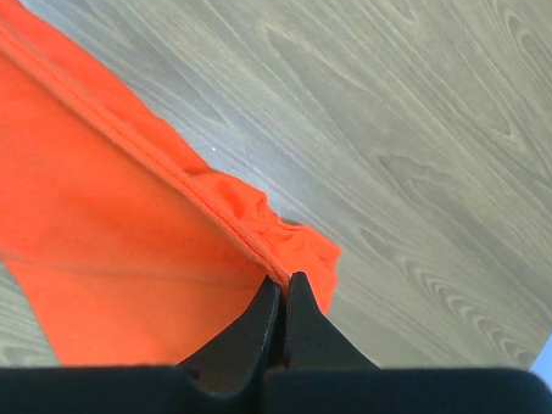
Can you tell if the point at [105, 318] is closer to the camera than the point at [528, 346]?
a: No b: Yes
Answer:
b
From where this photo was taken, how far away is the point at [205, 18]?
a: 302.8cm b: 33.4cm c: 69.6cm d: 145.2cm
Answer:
b
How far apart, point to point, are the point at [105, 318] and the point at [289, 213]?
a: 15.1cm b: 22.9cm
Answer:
a
